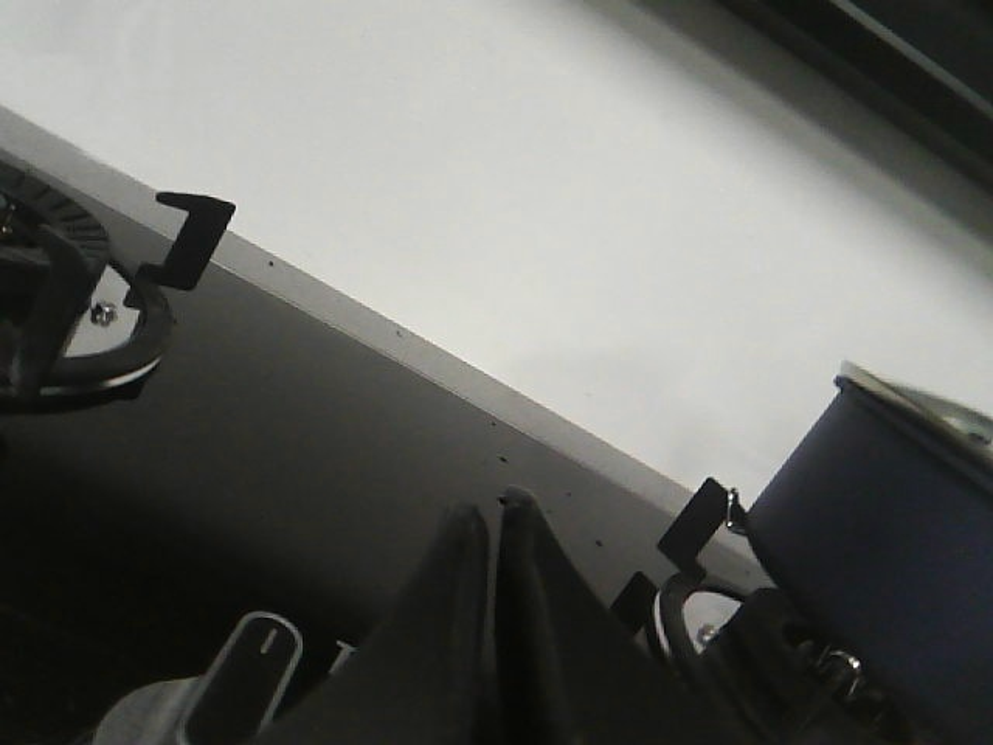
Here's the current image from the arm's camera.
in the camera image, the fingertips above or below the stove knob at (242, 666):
above
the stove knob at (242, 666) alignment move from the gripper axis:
40 mm to the left / 18 mm down
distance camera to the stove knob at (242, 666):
121 mm
